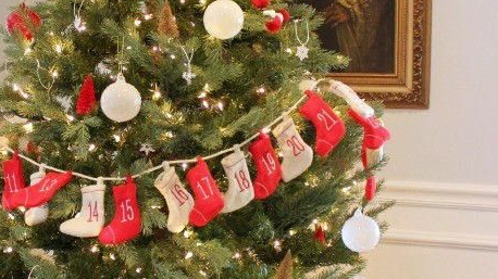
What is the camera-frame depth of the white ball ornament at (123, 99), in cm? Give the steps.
Edge pixels: (106, 87), (136, 116)
Real size across the line of sight ≈ 8.2 cm
Size in the image = √((136 − 106)² + (116 − 87)²) = 42 px
Focal length ≈ 870 px
Distance = focal length × real size ÷ size in the image = 870 × 8.2 ÷ 42 = 169.9 cm
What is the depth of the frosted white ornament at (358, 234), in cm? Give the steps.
Edge pixels: (345, 221), (376, 246)
Real size across the line of sight ≈ 7.9 cm
Size in the image = √((376 − 345)² + (246 − 221)²) = 40 px
Distance = focal length × real size ÷ size in the image = 870 × 7.9 ÷ 40 = 171.8 cm
